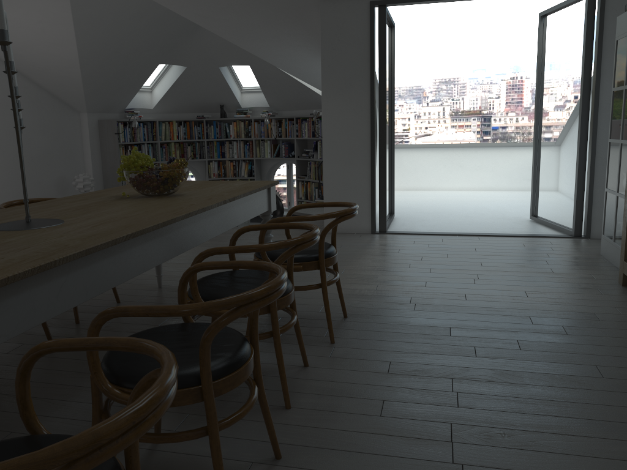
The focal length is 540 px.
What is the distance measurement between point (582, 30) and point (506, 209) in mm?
24209

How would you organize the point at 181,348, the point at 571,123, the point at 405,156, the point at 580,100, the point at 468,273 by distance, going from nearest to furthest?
the point at 181,348
the point at 468,273
the point at 580,100
the point at 405,156
the point at 571,123

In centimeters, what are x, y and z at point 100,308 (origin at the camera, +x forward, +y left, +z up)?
(364, 143, -60)

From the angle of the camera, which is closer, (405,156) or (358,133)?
(358,133)

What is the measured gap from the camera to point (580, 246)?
506cm

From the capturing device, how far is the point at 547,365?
262cm

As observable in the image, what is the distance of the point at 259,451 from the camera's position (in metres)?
1.98

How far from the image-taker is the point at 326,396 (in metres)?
2.37

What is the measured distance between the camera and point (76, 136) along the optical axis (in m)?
8.91

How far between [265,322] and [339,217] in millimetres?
876

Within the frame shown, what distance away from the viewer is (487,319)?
326cm

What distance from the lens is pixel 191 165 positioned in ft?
35.5

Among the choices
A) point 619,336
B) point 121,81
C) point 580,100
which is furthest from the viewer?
point 121,81

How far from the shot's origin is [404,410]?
7.36 feet

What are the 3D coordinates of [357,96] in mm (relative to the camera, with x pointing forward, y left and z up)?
(5702, -460, 1286)

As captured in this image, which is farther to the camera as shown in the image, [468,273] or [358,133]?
[358,133]

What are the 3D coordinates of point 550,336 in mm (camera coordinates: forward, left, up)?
(2972, -1299, -647)

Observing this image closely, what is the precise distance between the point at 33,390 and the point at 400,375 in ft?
5.56

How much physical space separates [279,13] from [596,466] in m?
5.26

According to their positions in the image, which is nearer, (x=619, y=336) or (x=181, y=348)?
(x=181, y=348)

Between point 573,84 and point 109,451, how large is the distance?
30520mm

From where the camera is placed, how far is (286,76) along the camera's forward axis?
9.23 meters

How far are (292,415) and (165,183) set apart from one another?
141 cm
